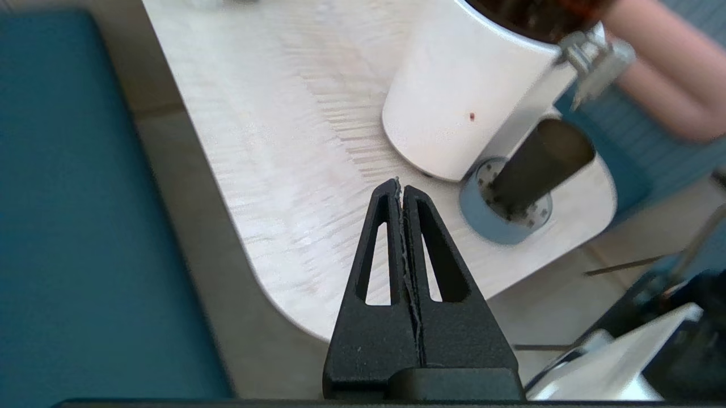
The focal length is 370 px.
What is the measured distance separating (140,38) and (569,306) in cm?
173.8

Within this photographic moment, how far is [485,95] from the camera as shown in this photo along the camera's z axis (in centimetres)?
42.8

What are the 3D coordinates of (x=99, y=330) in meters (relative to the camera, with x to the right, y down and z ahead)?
(-0.417, 0.191, 0.580)

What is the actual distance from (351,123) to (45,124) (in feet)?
2.149

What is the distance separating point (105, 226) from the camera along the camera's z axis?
0.671 metres

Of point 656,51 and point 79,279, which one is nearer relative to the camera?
point 79,279

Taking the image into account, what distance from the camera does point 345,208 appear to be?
0.499 m

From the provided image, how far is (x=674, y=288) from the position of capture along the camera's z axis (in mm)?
609

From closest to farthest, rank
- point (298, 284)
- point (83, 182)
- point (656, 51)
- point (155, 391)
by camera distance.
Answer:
1. point (298, 284)
2. point (155, 391)
3. point (83, 182)
4. point (656, 51)

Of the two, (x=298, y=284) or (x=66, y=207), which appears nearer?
(x=298, y=284)

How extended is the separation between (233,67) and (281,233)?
0.309 meters

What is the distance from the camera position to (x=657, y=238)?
1362mm

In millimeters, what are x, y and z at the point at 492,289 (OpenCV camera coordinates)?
(170, 106, 489)

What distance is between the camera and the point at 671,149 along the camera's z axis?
3.977ft

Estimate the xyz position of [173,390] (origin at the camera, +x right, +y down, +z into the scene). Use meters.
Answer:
(-0.292, 0.276, 0.562)

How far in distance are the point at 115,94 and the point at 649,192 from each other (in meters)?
1.676

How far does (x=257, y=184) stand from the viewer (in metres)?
0.482

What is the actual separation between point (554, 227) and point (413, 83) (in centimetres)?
31.9

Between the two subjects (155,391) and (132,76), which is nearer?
(155,391)

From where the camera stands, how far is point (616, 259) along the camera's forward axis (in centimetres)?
151.2

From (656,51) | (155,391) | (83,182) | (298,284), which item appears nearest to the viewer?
(298,284)

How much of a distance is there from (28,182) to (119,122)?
214 mm

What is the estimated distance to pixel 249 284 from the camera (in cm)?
119.5
